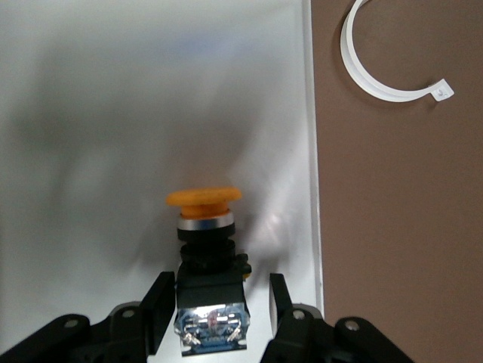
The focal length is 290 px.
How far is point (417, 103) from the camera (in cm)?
39.6
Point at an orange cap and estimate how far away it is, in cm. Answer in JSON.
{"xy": [204, 203], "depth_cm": 15.1}
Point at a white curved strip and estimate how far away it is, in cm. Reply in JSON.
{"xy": [440, 90], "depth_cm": 38.2}
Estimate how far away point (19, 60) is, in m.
0.163
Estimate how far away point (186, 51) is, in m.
0.170
